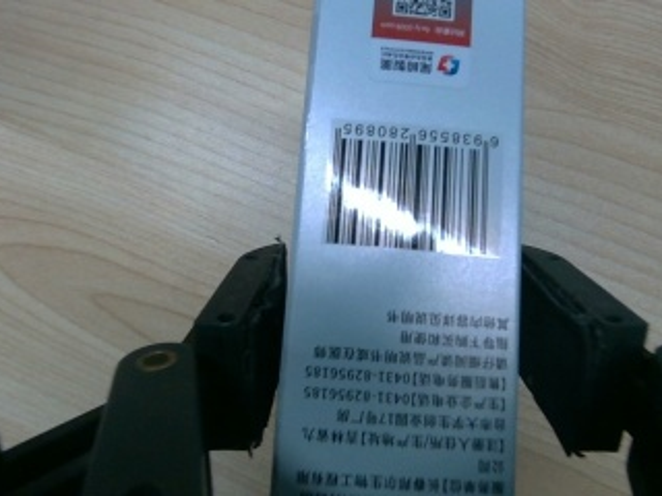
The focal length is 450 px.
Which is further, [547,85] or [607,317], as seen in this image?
[547,85]

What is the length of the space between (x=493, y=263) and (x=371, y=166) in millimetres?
26

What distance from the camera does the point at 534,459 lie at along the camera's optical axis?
14.2 cm

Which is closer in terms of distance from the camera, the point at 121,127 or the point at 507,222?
the point at 507,222

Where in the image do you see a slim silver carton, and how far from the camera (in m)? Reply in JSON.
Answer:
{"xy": [406, 207], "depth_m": 0.071}

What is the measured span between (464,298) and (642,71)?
14.9 centimetres

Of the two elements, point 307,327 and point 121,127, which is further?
point 121,127

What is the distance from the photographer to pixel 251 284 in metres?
0.083

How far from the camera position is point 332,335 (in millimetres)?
70

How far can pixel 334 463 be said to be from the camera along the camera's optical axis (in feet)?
0.216

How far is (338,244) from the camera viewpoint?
0.071 meters

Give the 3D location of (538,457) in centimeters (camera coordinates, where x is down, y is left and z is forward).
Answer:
(6.8, -6.8, 14.2)

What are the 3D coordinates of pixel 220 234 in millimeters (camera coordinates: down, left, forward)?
(-5, 38, 157)

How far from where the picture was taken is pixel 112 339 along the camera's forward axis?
15.3 centimetres

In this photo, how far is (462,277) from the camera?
73mm

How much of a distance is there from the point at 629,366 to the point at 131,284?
0.144 meters

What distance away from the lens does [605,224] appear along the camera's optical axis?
153mm

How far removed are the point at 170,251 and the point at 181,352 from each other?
94 mm
